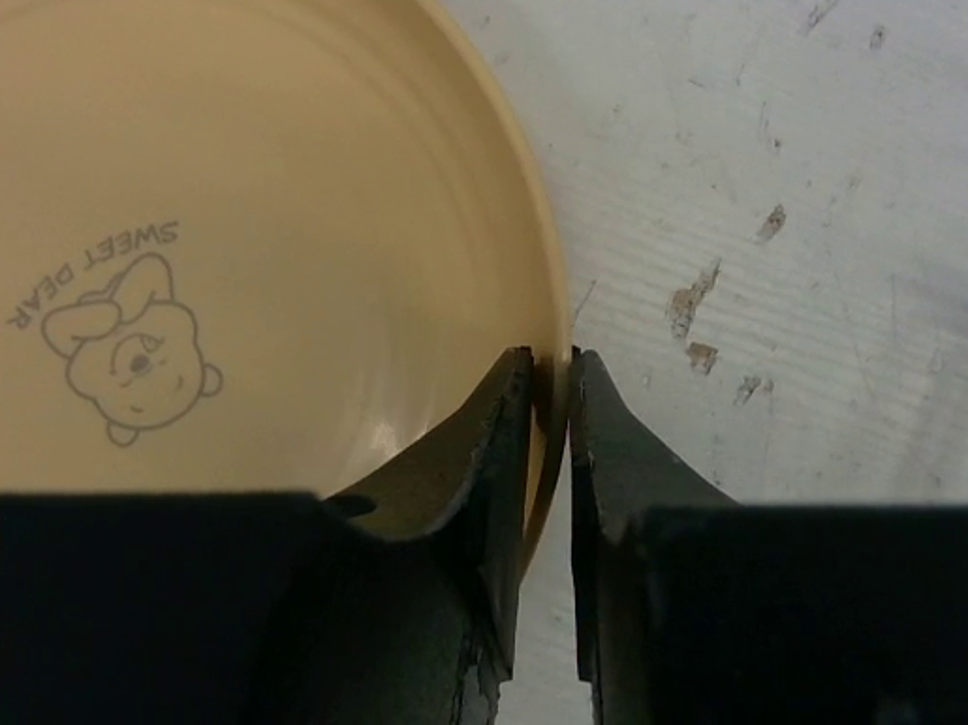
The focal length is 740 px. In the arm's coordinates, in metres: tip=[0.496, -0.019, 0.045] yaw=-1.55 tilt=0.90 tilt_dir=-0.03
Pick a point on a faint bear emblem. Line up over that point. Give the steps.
Faint bear emblem: pixel (126, 340)
Where the gripper would land: (545, 394)
Offset right in the image ≈ -0.097 m
Offset up in the image ≈ 0.011 m
Image right, in the arm's axes = (cos(yaw), sin(yaw)) = (cos(-1.55), sin(-1.55)) = (0.021, -1.000)
Image up, in the arm's axes = (-sin(yaw), cos(yaw)) = (1.000, 0.021)
Move = offset right · image right + offset up · image up = -0.097 · (0.021, -1.000) + 0.011 · (1.000, 0.021) = (0.009, 0.097) m
Goal = tip + move = (0.496, -0.019) + (0.009, 0.097) = (0.505, 0.078) m
Length of the move = √(0.009² + 0.097²) = 0.097 m
Lined up to begin with (within 0.02 m)? 0.097 ≥ 0.02, so no
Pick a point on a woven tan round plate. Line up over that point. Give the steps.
Woven tan round plate: pixel (264, 226)
Where the gripper would land: (545, 394)
Offset right in the image ≈ -0.065 m
Offset up in the image ≈ 0.038 m
Image right, in the arm's axes = (cos(yaw), sin(yaw)) = (cos(-1.55), sin(-1.55)) = (0.021, -1.000)
Image up, in the arm's axes = (-sin(yaw), cos(yaw)) = (1.000, 0.021)
Move = offset right · image right + offset up · image up = -0.065 · (0.021, -1.000) + 0.038 · (1.000, 0.021) = (0.037, 0.066) m
Goal = tip + move = (0.496, -0.019) + (0.037, 0.066) = (0.533, 0.047) m
Length of the move = √(0.037² + 0.066²) = 0.076 m
Lined up to begin with (within 0.02 m)? 0.076 ≥ 0.02, so no
